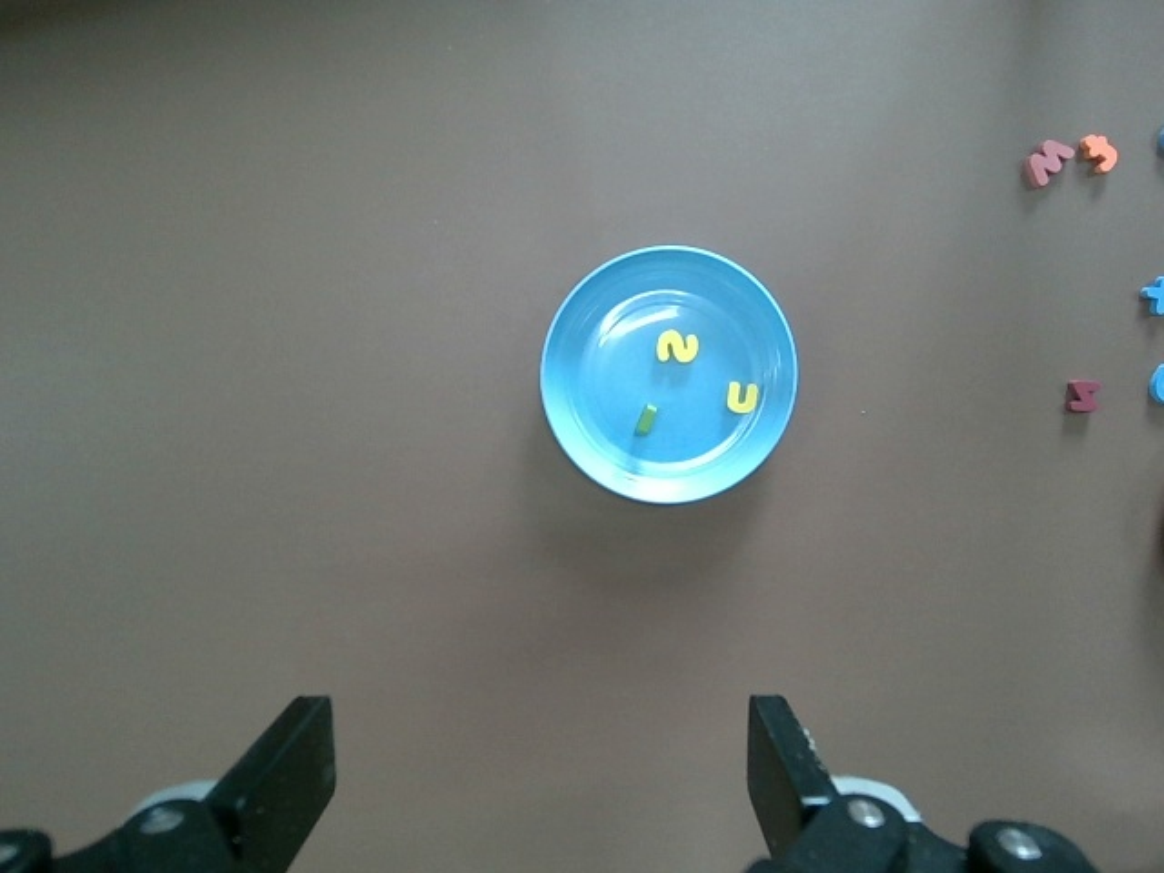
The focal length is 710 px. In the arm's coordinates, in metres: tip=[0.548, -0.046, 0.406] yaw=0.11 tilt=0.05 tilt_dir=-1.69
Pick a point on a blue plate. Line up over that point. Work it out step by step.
Blue plate: at (648, 404)
Where the gripper would land: (580, 458)
Gap right in the image ≈ 0.055 m
Gap up in the image ≈ 0.039 m
Image right, in the arm's axes = (cos(yaw), sin(yaw)) = (cos(0.11), sin(0.11)) = (0.994, 0.110)
Image up, in the arm's axes = (-sin(yaw), cos(yaw)) = (-0.110, 0.994)
Move = gap right × image right + gap up × image up = 0.055 × (0.994, 0.110) + 0.039 × (-0.110, 0.994) = (0.050, 0.045) m
New position = tip + move = (0.548, -0.046) + (0.050, 0.045) = (0.598, -0.001) m
Distance to move = √(0.050² + 0.045²) = 0.067 m
Already lined up (within 0.02 m)? 0.067 ≥ 0.02, so no
